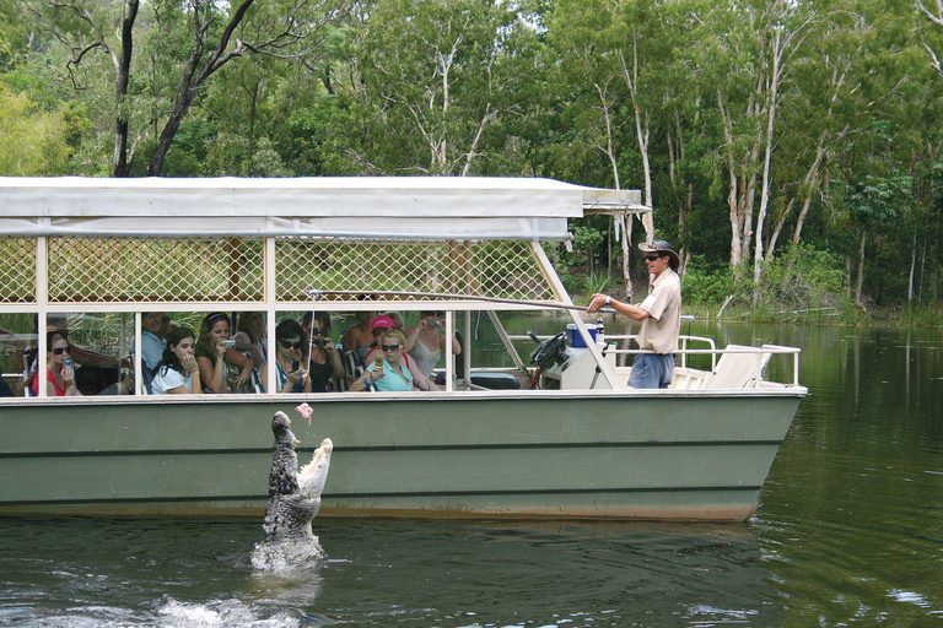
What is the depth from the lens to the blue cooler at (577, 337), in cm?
1486.7
